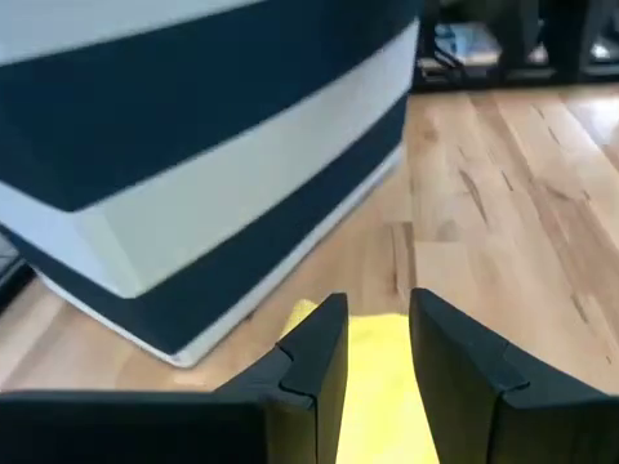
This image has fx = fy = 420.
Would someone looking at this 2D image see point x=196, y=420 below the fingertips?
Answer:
Yes.
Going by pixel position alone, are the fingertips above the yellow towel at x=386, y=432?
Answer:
Yes.
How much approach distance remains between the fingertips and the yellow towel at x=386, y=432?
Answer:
9.3 cm.
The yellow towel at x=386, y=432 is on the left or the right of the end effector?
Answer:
Right.
